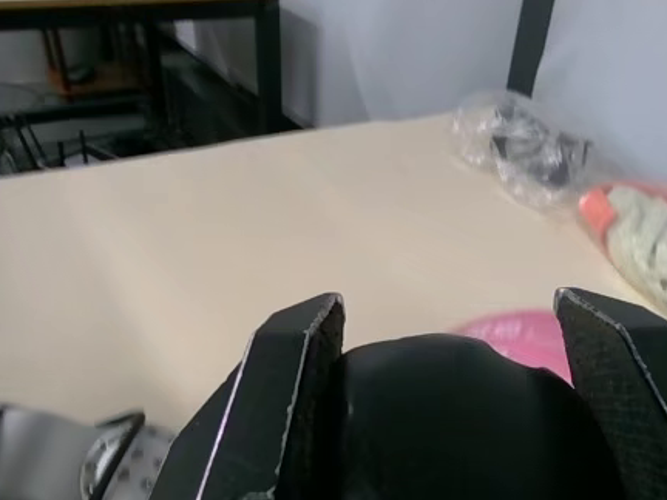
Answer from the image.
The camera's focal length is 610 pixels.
[request] Ranking the black handle near (453, 480) and the spot at (463, 158) by distance from the camera, which comes out farther?
(1) the black handle near (453, 480)
(2) the spot at (463, 158)
[reply] (2)
[request] Ranking the spot at (590, 246) and the spot at (530, 70) by distance from the camera, which comes out farther?
(1) the spot at (590, 246)
(2) the spot at (530, 70)
[reply] (2)
[request] Can you tell how far the spot at (403, 496) is from the camera?
(1) 0.065m
(2) 0.111m
[reply] (1)
[request] Give me the direct distance from the spot at (530, 437) to the black handle near (453, 480).
(1) 0.026m
(2) 0.053m
(3) 0.013m
[reply] (3)
[request] What depth does the camera see the spot at (341, 477) at?
(1) 0.108m
(2) 0.170m
(3) 0.069m
[reply] (3)
[request] Say whether the spot at (530, 437) is located less than 0.2m from the camera that shot this.
(1) Yes
(2) No
[reply] (1)
[request] Estimate how far from the lens the spot at (487, 489) is.
(1) 0.066m
(2) 0.030m
[reply] (1)
